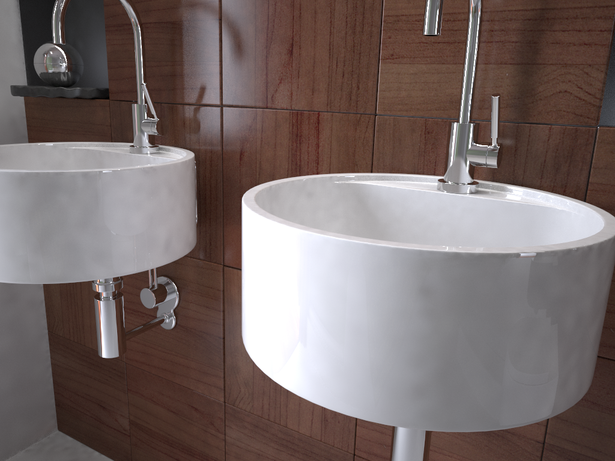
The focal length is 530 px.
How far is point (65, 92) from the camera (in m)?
1.226
